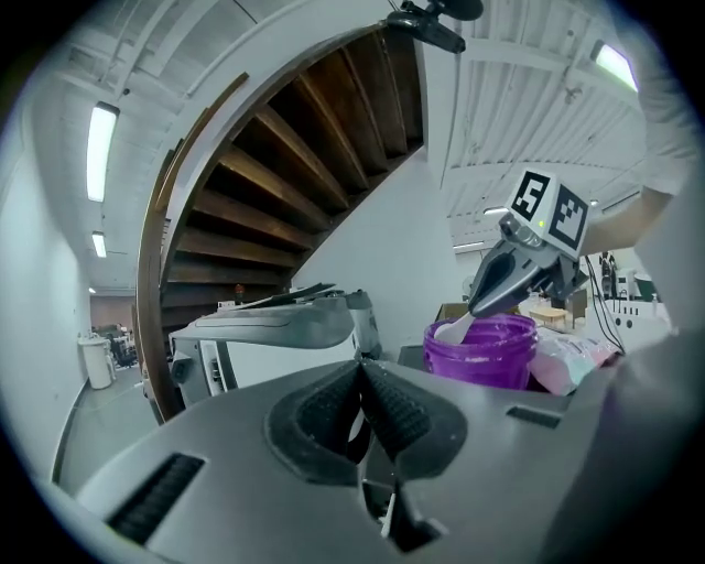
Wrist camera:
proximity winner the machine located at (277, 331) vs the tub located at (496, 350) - the tub
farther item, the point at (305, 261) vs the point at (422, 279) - the point at (305, 261)
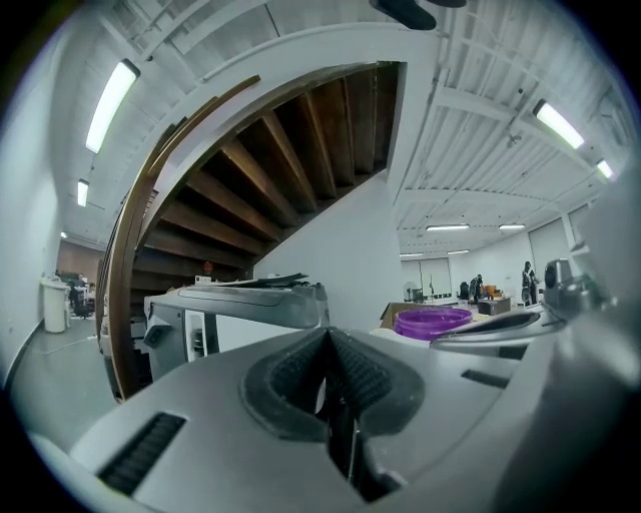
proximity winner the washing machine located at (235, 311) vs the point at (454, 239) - the washing machine located at (235, 311)
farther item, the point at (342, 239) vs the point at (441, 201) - the point at (441, 201)
